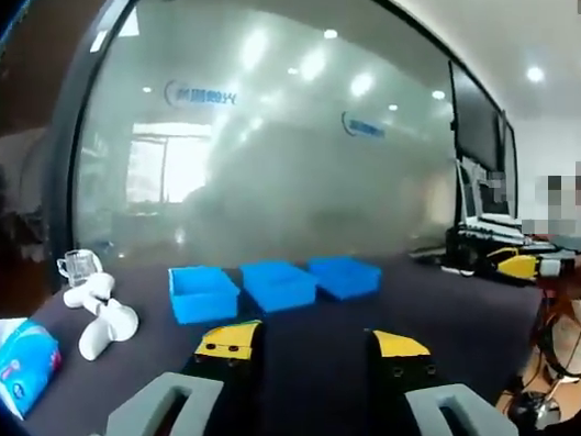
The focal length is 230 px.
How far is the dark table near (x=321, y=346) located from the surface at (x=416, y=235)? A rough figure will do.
About 102 cm
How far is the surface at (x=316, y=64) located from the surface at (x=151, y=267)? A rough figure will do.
About 92 cm
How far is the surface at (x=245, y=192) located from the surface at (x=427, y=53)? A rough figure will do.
About 153 cm
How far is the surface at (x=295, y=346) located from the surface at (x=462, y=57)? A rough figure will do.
About 240 cm
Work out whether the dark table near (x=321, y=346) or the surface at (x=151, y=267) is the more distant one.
The surface at (x=151, y=267)
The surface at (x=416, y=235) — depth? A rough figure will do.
About 109 cm
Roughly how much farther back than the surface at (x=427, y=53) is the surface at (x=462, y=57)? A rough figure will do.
About 17 cm
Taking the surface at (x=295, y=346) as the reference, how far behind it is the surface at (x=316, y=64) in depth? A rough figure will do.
About 47 cm
